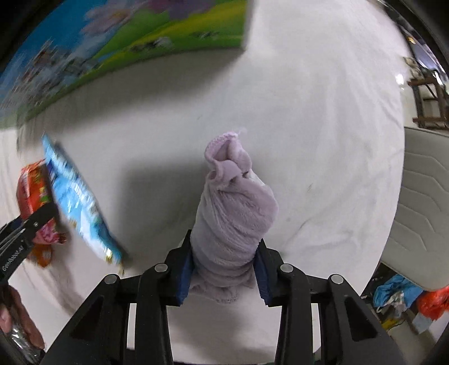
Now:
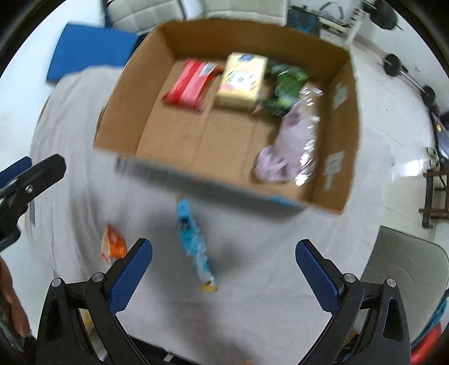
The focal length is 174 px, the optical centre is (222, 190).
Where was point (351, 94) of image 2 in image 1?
out of view
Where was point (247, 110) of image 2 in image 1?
out of view
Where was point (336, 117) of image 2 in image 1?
out of view
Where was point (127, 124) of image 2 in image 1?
out of view
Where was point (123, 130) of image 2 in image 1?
out of view
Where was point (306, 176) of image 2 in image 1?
out of view
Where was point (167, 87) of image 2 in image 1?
out of view
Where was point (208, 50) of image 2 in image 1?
out of view
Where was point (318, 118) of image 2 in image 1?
out of view
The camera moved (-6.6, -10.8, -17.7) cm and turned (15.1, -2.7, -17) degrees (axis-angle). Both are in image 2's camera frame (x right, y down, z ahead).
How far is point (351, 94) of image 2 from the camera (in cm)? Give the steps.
Match in image 1: out of view, so can't triangulate
Depth ≈ 15.4 cm
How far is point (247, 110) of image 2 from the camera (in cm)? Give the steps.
Match in image 1: out of view, so can't triangulate
Depth ≈ 24.9 cm
